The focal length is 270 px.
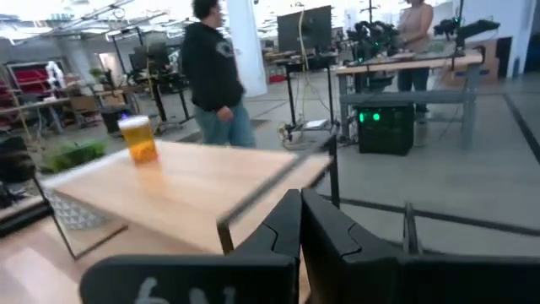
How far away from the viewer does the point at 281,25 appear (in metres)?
3.325

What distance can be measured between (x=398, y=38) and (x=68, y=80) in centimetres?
522.3

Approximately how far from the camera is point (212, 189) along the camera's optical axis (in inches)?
13.71

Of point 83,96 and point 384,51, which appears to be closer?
point 384,51

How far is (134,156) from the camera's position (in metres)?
0.443

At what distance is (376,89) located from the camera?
9.872 feet

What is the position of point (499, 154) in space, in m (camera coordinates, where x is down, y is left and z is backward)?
(0.017, -1.877, -2.275)

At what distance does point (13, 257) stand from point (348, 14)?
376.7 centimetres

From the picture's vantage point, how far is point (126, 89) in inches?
196.02

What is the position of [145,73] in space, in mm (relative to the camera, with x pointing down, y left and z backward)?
(-1321, 2195, -4614)

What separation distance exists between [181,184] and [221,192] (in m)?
0.073

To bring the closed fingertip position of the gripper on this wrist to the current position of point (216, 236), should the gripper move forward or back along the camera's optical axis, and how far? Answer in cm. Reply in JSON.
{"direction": "forward", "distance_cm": 14.6}

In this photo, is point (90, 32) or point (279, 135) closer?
point (279, 135)

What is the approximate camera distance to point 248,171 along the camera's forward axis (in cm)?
38.0

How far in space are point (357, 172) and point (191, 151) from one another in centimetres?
208.8

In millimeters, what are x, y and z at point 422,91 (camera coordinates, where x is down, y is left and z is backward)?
(-585, -1421, -2642)

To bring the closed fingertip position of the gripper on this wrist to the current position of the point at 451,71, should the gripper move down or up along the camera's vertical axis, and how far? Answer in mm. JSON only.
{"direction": "up", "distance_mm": 740}

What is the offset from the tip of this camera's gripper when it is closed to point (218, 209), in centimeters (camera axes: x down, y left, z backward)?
(4.4, 7.3, -19.3)

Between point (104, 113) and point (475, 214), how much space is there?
5309mm

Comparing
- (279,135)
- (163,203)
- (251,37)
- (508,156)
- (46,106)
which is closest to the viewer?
(163,203)

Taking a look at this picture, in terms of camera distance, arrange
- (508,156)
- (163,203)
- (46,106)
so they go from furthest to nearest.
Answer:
(46,106)
(508,156)
(163,203)

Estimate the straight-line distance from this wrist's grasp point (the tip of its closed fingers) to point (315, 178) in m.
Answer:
0.228

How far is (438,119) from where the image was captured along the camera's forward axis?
9.590 feet

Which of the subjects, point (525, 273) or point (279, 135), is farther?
point (279, 135)

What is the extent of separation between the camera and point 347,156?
275.3 centimetres

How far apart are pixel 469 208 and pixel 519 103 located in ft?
8.478

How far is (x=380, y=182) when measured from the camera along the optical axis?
2.178 metres
